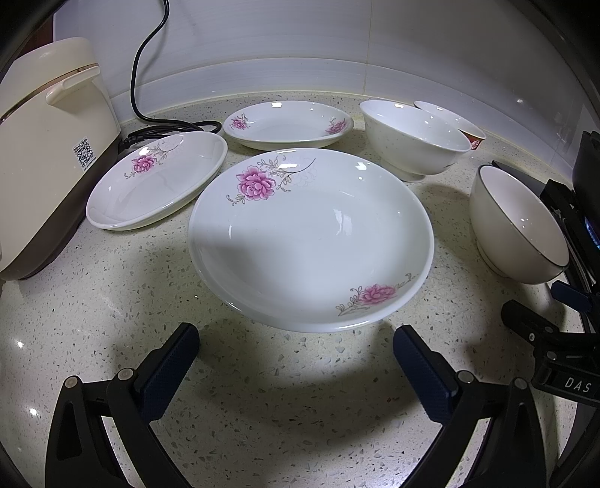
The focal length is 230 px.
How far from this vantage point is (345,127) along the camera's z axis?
22.8 centimetres

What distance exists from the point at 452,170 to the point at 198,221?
281 mm

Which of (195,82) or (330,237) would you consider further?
(195,82)

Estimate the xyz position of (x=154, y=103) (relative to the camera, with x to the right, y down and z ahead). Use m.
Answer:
(-0.226, -0.245, 0.255)

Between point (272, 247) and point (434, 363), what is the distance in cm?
11.2

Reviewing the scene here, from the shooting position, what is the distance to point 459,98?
251mm

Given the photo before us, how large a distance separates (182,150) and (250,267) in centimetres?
18.9

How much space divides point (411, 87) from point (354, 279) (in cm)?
33.7

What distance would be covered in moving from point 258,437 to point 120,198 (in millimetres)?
245

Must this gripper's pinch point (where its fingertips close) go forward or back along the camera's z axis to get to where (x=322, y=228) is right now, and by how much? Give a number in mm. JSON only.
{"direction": "forward", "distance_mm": 26}

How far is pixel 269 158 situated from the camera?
0.18 m

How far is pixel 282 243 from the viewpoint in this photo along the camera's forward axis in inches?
5.82

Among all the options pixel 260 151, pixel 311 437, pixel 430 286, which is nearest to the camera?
pixel 311 437

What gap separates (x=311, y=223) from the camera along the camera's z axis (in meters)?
0.16

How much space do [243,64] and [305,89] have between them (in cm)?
9.8

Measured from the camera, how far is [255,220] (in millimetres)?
159

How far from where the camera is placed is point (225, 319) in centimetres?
11.6

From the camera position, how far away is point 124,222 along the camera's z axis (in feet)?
0.44

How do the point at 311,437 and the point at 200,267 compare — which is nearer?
the point at 311,437

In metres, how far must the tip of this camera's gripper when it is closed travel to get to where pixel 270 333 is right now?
0.02

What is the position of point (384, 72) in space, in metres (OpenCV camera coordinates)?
(0.130, -0.273, 0.242)

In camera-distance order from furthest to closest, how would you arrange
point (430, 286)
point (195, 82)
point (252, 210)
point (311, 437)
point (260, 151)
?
point (195, 82), point (260, 151), point (252, 210), point (430, 286), point (311, 437)

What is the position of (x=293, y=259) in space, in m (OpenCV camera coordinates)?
(-0.002, 0.001, 0.140)

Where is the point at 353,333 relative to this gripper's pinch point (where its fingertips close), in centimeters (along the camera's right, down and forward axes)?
(2.9, 0.4, -1.8)

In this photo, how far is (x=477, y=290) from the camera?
126 mm

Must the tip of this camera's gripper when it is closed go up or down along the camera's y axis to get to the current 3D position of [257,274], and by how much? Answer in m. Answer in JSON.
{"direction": "up", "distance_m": 0.025}

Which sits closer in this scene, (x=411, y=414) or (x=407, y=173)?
(x=411, y=414)
